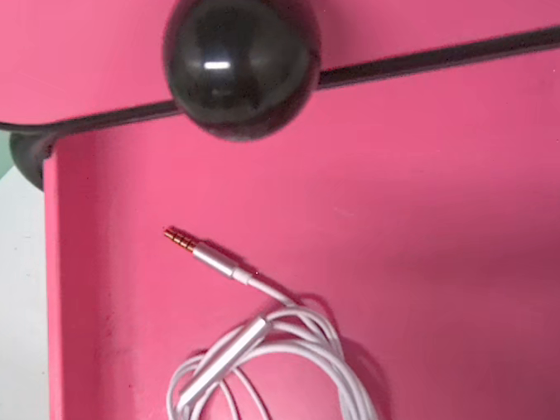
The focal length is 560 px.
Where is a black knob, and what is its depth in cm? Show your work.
Location: (238, 44)
Opposite edges: (172, 21), (308, 96)
Size in pixels = √((308 - 172)² + (96 - 21)²) = 155 px
Physical size ≈ 2.9 cm
Depth = focal length · physical size / size in pixels = 560 · 2.9 / 155 = 10.5 cm
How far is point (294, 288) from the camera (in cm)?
17.9
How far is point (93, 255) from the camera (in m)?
0.19
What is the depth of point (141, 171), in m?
0.20
